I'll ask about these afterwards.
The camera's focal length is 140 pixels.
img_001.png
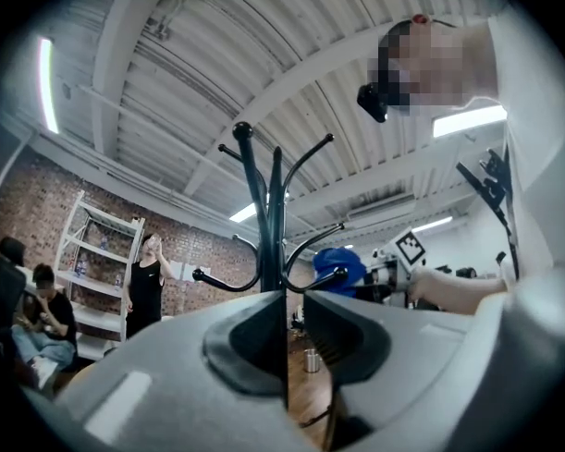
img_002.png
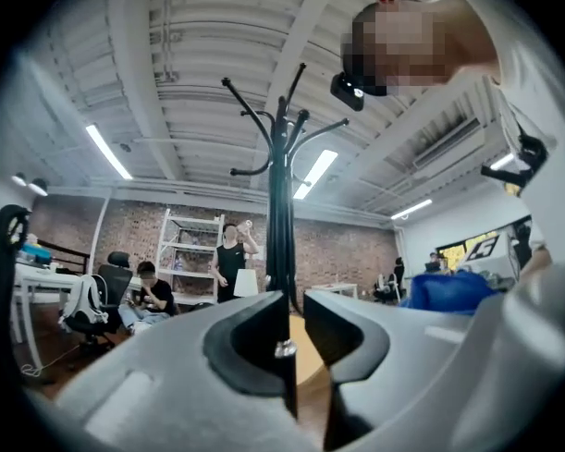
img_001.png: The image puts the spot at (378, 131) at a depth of 1.22 metres.
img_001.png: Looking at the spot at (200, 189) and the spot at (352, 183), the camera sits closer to the spot at (352, 183).
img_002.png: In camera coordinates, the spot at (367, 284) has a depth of 3.15 metres.
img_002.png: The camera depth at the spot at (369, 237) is 3.68 metres.
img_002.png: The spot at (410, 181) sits 2.00 metres from the camera.
